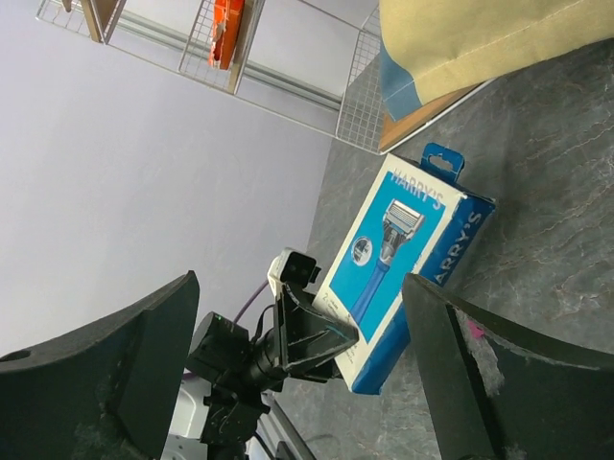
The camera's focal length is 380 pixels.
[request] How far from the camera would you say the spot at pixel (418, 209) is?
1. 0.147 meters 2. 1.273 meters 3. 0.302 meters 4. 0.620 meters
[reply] 3.
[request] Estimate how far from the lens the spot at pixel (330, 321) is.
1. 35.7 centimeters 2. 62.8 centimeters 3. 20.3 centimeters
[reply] 1.
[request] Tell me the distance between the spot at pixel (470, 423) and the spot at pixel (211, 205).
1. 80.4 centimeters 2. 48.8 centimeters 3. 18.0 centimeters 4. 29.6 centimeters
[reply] 1.
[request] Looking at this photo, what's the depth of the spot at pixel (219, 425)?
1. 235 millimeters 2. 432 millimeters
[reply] 2.
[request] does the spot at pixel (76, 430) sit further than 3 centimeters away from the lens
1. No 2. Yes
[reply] 2.
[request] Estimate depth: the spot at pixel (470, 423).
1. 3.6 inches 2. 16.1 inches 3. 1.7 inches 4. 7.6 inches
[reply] 1.
